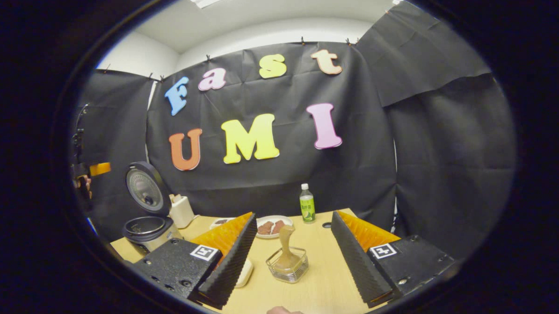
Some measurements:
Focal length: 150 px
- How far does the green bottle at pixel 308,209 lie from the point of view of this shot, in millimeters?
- 620 mm
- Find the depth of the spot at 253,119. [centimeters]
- 92.4 cm
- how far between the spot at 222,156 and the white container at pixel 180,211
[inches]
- 18.8 in
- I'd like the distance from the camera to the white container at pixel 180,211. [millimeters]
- 642 mm
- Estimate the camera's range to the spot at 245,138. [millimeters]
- 923 mm
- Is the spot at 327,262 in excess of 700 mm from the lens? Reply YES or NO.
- NO
